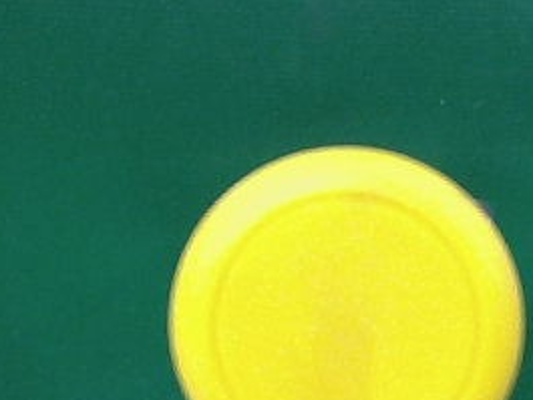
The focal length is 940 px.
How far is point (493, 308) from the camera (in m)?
0.137
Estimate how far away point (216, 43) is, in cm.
16.5
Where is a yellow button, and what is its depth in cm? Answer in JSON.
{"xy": [346, 300], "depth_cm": 13.5}
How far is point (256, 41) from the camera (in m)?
0.165
